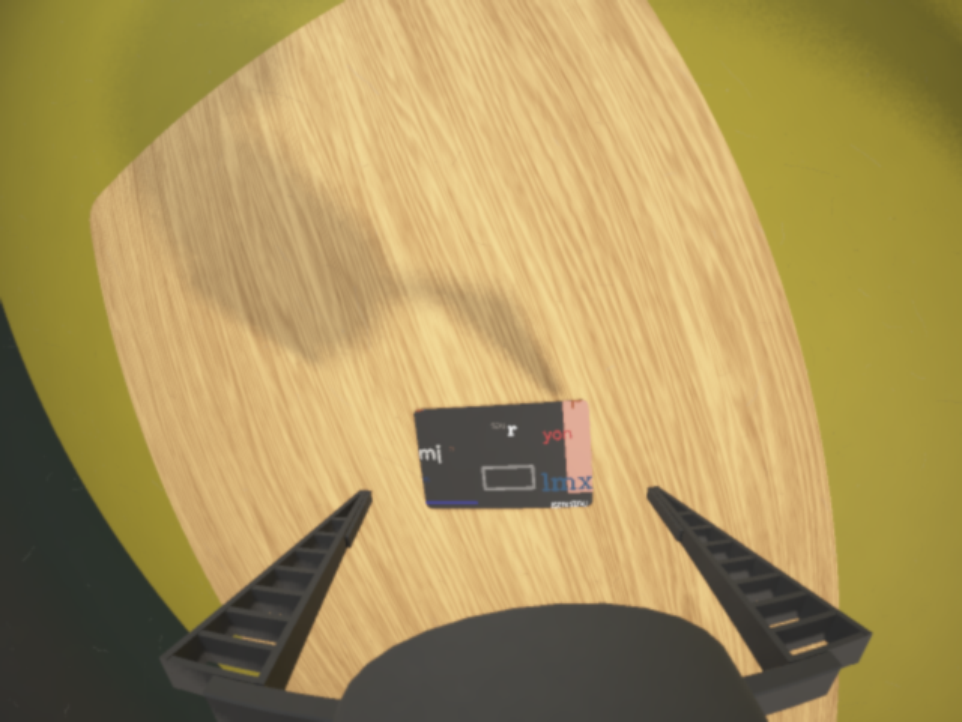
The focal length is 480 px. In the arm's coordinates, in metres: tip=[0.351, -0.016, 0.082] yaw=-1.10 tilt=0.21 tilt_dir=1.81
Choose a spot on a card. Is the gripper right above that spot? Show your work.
Card: at (505, 456)
Spot straight below the gripper: (531, 443)
Gap right in the image: about -0.013 m
Gap up in the image: about -0.007 m
Image right, in the arm's axes = (cos(yaw), sin(yaw)) = (cos(-1.10), sin(-1.10)) = (0.454, -0.891)
Image up, in the arm's axes = (-sin(yaw), cos(yaw)) = (0.891, 0.454)
Move = gap right * image right + gap up * image up = -0.013 * (0.454, -0.891) + (-0.007) * (0.891, 0.454) = (-0.012, 0.008) m
Goal = tip + move = (0.351, -0.016) + (-0.012, 0.008) = (0.339, -0.008) m
Length of the move = sqrt((-0.012)^2 + 0.008^2) = 0.014 m
Lined up (within 0.02 m)? 0.014 < 0.02, so yes
